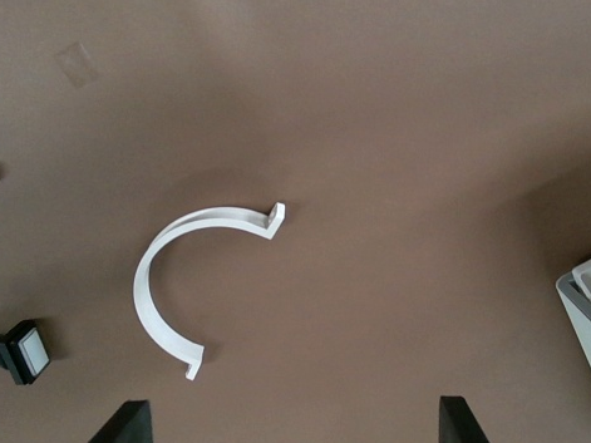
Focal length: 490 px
[INFO] forward distance from the fingertips along the gripper's axis to the white curved strip: 26.1 cm.
[INFO] TCP line-up move for the white curved strip: Left by 6.7 cm, up by 4.4 cm.
